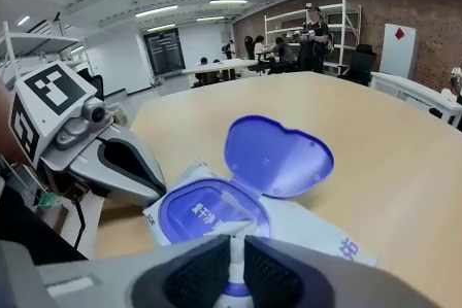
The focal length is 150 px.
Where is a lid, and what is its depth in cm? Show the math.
Location: (273, 160)
Opposite edges: (226, 142), (322, 180)
Span in pixels = √((322 − 226)² + (180 − 142)²) = 103 px
Physical span ≈ 10.0 cm
Depth = focal length × physical span ÷ span in pixels = 150 × 10.0 ÷ 103 = 14.6 cm
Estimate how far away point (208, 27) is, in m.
5.274
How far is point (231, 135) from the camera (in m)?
0.158
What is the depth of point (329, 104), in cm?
41.2
